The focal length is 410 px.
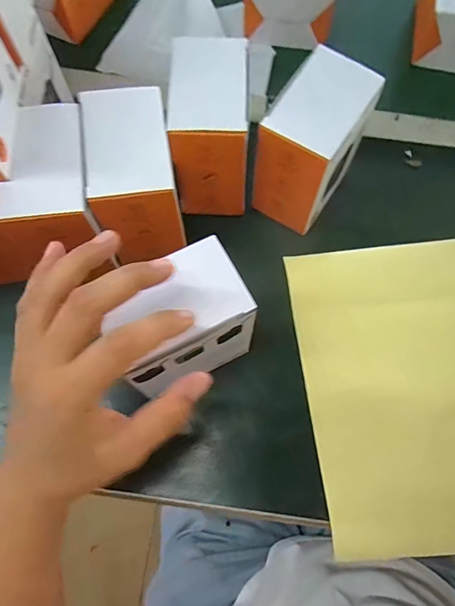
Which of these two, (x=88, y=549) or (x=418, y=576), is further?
(x=88, y=549)

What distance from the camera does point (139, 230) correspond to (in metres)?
0.339

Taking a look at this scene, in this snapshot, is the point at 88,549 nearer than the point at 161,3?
No

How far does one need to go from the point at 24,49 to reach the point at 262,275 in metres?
0.294

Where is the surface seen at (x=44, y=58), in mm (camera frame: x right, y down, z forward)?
(-164, -218, 389)

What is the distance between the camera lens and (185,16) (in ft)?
1.627

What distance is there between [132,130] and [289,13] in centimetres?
26.7

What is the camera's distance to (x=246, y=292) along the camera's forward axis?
27.4 centimetres

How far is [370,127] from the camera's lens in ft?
1.497

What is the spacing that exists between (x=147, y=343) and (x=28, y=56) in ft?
0.955

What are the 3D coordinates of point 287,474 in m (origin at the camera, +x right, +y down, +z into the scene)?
(0.070, 0.199, 0.450)

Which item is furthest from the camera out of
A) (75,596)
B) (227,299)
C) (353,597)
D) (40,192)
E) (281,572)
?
(75,596)

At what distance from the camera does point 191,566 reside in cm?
44.1

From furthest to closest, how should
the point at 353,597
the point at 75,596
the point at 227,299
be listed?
the point at 75,596 > the point at 353,597 > the point at 227,299

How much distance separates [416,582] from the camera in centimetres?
40.2

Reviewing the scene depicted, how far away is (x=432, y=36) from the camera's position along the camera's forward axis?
1.549 ft

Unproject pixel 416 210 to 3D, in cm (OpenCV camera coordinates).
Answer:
(24.4, -11.6, 52.3)

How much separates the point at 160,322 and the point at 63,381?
0.055m

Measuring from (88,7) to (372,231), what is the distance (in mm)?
441

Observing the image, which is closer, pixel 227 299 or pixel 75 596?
pixel 227 299

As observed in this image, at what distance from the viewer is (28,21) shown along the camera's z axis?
1.177ft

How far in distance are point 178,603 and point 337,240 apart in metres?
0.504

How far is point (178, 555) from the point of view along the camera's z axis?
452 mm
